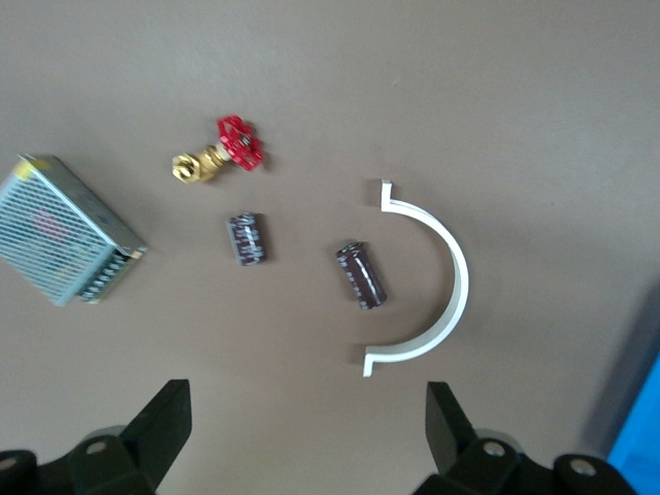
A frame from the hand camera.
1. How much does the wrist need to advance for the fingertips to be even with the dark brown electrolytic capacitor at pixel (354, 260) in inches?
8.8 inches
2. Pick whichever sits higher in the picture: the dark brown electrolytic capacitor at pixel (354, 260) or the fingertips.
the dark brown electrolytic capacitor at pixel (354, 260)
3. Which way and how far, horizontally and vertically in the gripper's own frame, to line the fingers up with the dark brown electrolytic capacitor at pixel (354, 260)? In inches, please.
1.2 inches right, 1.4 inches up
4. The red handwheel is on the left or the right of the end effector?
left
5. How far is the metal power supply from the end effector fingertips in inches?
13.6 inches
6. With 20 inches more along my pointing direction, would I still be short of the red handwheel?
no
